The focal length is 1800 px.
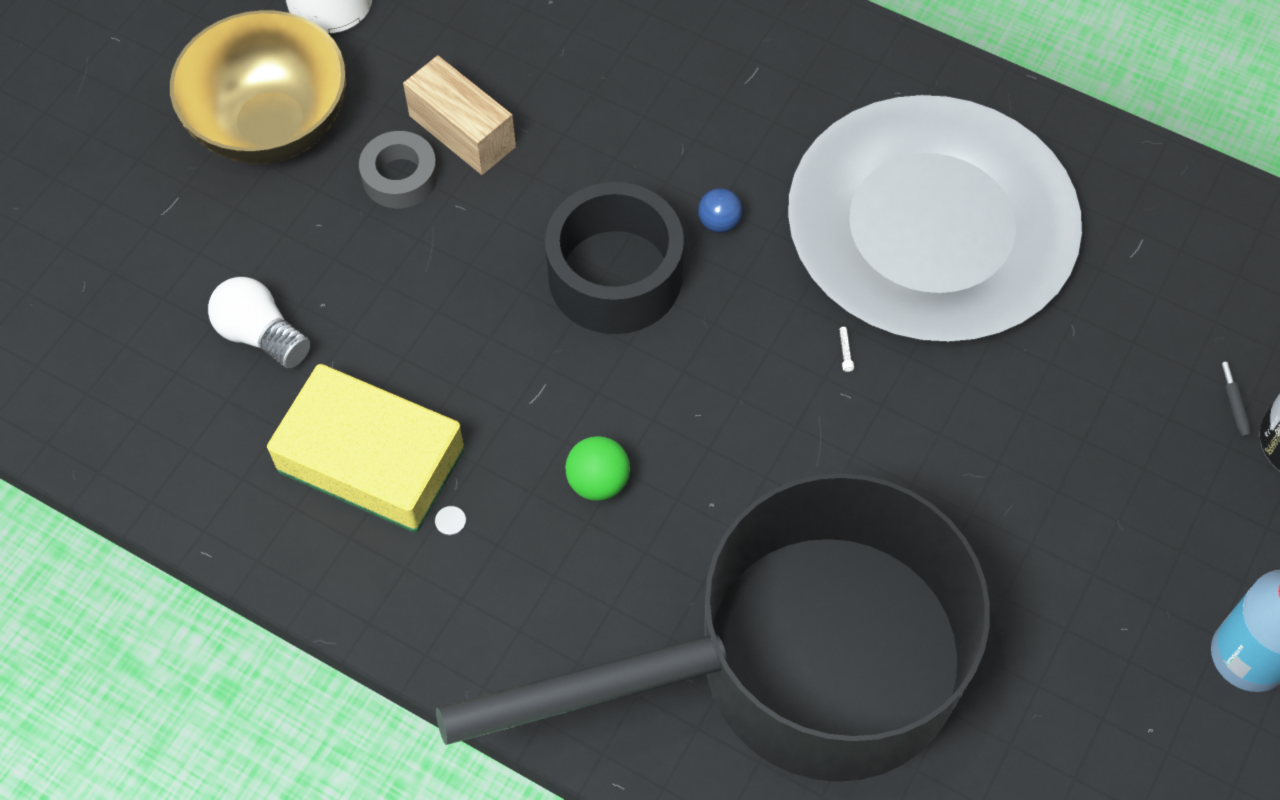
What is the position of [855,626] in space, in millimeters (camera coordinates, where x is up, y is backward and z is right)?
(-147, -1161, 139)

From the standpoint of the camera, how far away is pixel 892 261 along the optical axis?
128.9 centimetres

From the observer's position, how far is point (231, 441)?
4.032ft

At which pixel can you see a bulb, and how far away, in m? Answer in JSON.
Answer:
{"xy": [255, 320], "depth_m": 1.229}

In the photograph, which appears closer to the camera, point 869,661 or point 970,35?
point 869,661

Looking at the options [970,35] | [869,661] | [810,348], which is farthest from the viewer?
[970,35]

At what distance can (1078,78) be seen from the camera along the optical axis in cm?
213.6

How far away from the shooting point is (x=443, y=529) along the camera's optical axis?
119.6 centimetres

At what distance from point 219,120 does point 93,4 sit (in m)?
0.163

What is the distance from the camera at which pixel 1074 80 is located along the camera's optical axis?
2.135 meters

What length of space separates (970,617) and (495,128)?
491 mm

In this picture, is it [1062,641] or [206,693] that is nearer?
[1062,641]

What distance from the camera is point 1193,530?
3.924ft

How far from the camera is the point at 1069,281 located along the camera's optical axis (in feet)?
4.218

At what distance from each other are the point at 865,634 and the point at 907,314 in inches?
9.37

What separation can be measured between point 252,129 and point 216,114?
0.096 feet

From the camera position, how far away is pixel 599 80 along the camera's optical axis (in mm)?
1369

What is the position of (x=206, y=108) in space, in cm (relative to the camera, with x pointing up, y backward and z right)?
(21.7, -133.9, -32.3)

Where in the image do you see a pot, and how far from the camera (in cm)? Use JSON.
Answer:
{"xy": [807, 634], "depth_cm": 115.9}
